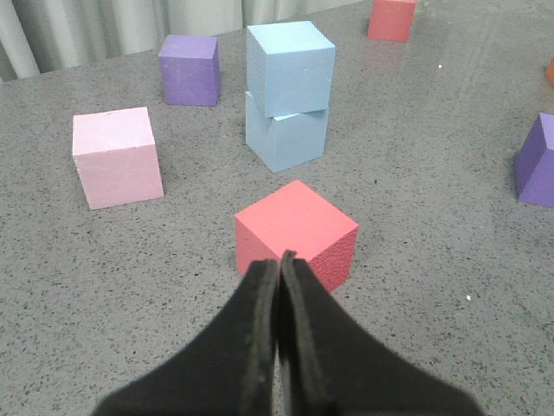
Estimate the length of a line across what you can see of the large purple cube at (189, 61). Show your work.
True span ≈ 8.1 cm
Edges: (189, 35), (189, 104)
Span in pixels = 104 − 35 = 69 px
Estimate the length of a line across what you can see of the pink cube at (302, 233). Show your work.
True span ≈ 8.4 cm
Edges: (235, 220), (354, 243)
Span in pixels = √((354 − 235)² + (243 − 220)²) = 121 px
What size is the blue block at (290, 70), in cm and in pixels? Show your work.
True span ≈ 8.2 cm
Edges: (290, 22), (290, 113)
Span in pixels = 113 − 22 = 91 px
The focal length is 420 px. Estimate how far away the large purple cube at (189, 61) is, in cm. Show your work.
Distance from the camera = focal length × true span / span in pixels = 420 × 8.1 / 69 = 49.3 cm
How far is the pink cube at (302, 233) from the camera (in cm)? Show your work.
Distance from the camera = focal length × true span / span in pixels = 420 × 8.4 / 121 = 29.2 cm
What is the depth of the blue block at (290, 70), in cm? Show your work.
Distance from the camera = focal length × true span / span in pixels = 420 × 8.2 / 91 = 37.8 cm
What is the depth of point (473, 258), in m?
0.34
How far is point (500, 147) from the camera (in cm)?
46.2
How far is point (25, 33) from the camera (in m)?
0.54
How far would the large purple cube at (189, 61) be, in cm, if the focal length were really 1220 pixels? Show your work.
Distance from the camera = focal length × true span / span in pixels = 1220 × 8.1 / 69 = 143.2 cm
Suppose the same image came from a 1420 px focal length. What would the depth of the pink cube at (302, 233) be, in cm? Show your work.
Distance from the camera = focal length × true span / span in pixels = 1420 × 8.4 / 121 = 98.6 cm
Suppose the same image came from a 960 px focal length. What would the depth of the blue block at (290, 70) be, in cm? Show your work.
Distance from the camera = focal length × true span / span in pixels = 960 × 8.2 / 91 = 86.5 cm
